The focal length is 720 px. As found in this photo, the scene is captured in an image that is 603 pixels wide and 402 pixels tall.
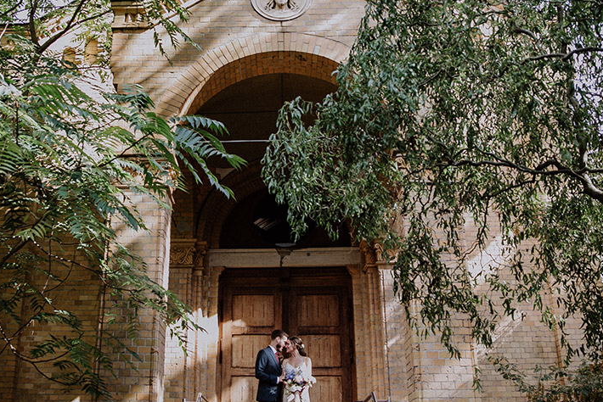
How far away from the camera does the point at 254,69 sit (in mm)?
10530

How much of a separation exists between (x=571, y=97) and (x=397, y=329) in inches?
242

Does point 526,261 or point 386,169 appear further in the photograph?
point 526,261

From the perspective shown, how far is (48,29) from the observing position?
34.2 ft

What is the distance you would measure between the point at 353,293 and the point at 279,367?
3095mm

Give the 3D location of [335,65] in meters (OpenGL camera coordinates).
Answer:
(0.48, 1.95, -10.36)

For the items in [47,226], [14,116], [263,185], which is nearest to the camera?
[14,116]

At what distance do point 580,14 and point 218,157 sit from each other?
830cm

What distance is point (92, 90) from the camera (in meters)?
12.1

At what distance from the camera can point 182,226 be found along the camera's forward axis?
1291cm

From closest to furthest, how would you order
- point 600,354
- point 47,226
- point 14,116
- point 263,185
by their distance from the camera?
point 14,116 → point 47,226 → point 600,354 → point 263,185

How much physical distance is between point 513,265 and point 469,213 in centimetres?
332

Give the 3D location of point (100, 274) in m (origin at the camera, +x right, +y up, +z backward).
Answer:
(-2.33, -0.85, -8.26)

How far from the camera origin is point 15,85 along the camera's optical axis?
6.32 meters

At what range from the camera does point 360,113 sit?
6.39 m

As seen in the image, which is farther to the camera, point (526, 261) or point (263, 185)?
point (263, 185)

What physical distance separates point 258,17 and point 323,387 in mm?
6459

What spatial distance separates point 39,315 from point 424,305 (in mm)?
3857

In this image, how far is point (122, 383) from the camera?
868 centimetres

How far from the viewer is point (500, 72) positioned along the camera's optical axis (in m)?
6.23

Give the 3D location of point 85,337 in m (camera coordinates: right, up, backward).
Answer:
(-3.16, -2.00, -10.45)

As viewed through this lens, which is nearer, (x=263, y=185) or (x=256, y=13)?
(x=256, y=13)

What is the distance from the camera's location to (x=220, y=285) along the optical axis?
13.4m
